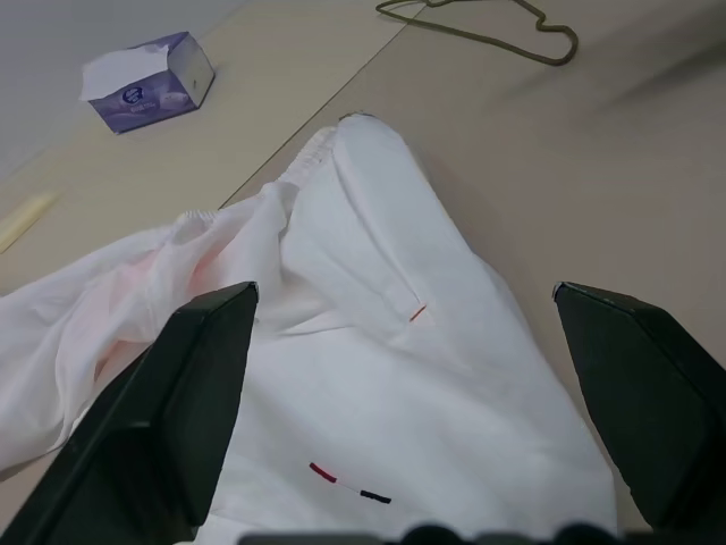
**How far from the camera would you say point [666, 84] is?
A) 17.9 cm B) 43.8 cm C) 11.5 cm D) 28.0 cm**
D

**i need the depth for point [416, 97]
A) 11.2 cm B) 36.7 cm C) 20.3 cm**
B

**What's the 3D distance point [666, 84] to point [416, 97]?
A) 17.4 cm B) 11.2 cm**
A

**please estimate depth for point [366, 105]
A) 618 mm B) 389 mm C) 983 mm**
B

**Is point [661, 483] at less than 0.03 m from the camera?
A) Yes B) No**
B

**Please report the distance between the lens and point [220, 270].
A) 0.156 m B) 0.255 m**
B

